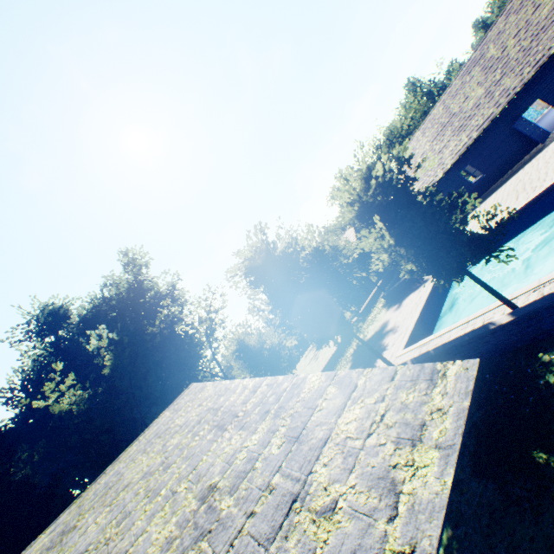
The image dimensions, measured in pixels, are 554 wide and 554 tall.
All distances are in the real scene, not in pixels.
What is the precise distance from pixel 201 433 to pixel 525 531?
510cm

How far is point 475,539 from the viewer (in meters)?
4.67

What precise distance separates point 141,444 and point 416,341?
12.7 m

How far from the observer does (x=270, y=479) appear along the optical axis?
2.29 m

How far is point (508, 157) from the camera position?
2030cm

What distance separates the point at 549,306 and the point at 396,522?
281 inches

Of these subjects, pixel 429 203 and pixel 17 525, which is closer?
pixel 429 203

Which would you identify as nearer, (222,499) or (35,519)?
(222,499)

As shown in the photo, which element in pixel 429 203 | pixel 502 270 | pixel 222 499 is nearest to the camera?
pixel 222 499

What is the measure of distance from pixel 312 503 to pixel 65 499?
38289 millimetres

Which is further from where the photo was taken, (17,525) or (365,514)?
(17,525)

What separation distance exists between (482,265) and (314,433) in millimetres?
17995

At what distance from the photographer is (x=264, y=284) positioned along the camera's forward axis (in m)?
12.2

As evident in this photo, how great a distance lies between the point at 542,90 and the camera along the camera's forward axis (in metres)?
17.6

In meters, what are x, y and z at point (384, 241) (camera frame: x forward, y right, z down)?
(6.86, 2.67, -0.89)

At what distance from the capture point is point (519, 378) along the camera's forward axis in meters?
6.23

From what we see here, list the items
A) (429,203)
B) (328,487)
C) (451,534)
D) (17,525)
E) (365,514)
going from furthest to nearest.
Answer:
(17,525) → (429,203) → (451,534) → (328,487) → (365,514)

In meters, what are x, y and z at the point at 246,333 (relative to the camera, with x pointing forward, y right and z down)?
(19.75, -2.19, 4.04)

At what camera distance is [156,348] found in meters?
34.9

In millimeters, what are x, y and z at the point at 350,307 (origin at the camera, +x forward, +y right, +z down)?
(11266, 2975, 1250)

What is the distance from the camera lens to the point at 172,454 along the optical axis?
14.1 ft

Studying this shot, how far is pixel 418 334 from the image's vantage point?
1418 centimetres

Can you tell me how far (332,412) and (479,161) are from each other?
2629 cm
